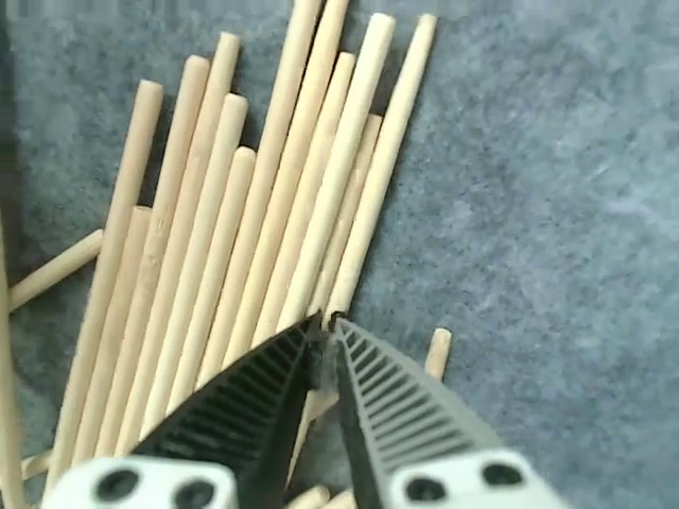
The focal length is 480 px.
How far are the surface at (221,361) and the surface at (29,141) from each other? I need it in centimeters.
Straight line: 7.5 centimeters.
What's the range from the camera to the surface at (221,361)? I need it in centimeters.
13.0 centimeters, roughly.
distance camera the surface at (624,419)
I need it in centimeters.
I'd estimate 12.6 centimeters.
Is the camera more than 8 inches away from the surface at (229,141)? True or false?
False
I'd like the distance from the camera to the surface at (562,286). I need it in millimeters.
Roughly 118 millimeters from the viewpoint.
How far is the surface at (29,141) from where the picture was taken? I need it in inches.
4.8 inches, roughly.
